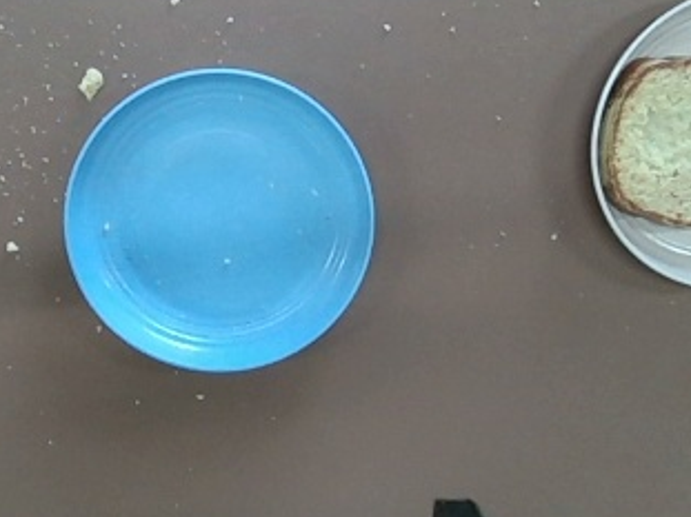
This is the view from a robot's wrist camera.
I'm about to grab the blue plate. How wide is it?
196 millimeters
